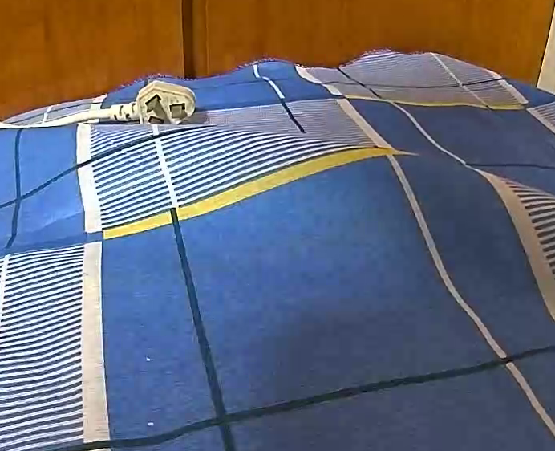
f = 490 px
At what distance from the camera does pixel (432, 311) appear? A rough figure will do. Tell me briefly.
The range from the camera to pixel (432, 311) is 17 cm.

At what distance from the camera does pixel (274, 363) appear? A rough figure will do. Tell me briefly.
The range from the camera to pixel (274, 363) is 15 cm.

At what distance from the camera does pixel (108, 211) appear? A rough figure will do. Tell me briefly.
The range from the camera to pixel (108, 211) is 22 cm.

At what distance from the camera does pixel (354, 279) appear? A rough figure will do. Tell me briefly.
The range from the camera to pixel (354, 279) is 18 cm.

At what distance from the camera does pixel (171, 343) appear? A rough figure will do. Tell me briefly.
The range from the camera to pixel (171, 343) is 15 cm.

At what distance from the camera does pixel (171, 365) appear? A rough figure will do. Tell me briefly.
The range from the camera to pixel (171, 365) is 15 cm.

